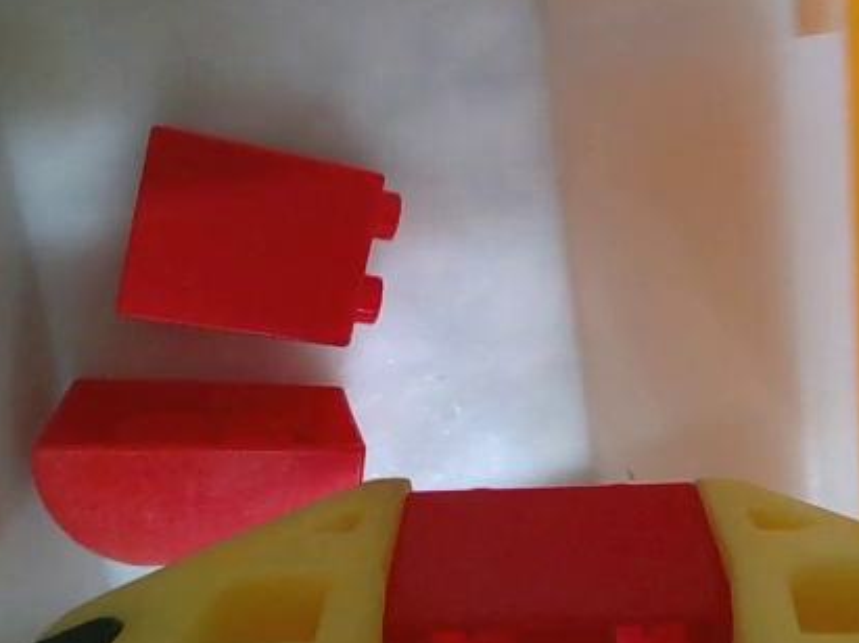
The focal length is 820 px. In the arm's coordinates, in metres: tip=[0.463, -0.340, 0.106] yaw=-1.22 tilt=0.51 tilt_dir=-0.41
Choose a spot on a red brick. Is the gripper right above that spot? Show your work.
Red brick: pixel (554, 543)
Going straight down, the gripper lands at: (417, 364)
Error right in the image ≈ -0.007 m (as if seen from straight overhead; perspective puts the point's pixel right of the landing spot)
Error up in the image ≈ 0.007 m (as if seen from straight overhead; perspective puts the point's pixel below the landing spot)
Image right, in the arm's axes = (cos(yaw), sin(yaw)) = (cos(-1.22), sin(-1.22)) = (0.344, -0.939)
Image up, in the arm's axes = (-sin(yaw), cos(yaw)) = (0.939, 0.344)
Move = error right × image right + error up × image up = -0.007 × (0.344, -0.939) + 0.007 × (0.939, 0.344) = (0.004, 0.009) m
Goal = tip + move = (0.463, -0.340) + (0.004, 0.009) = (0.467, -0.331) m
Distance to move = √(0.004² + 0.009²) = 0.010 m
Lined up (within 0.02 m)? 0.010 < 0.02, so yes
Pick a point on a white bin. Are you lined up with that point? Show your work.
White bin: pixel (669, 247)
Going straight down, the gripper lands at: (417, 364)
Error right in the image ≈ 0.028 m
Error up in the image ≈ 0.028 m
Image right, in the arm's axes = (cos(yaw), sin(yaw)) = (cos(-1.22), sin(-1.22)) = (0.344, -0.939)
Image up, in the arm's axes = (-sin(yaw), cos(yaw)) = (0.939, 0.344)
Move = error right × image right + error up × image up = 0.028 × (0.344, -0.939) + 0.028 × (0.939, 0.344) = (0.036, -0.017) m
Goal = tip + move = (0.463, -0.340) + (0.036, -0.017) = (0.499, -0.357) m
Distance to move = √(0.036² + (-0.017)²) = 0.040 m
Lined up (within 0.02 m)? 0.040 ≥ 0.02, so no
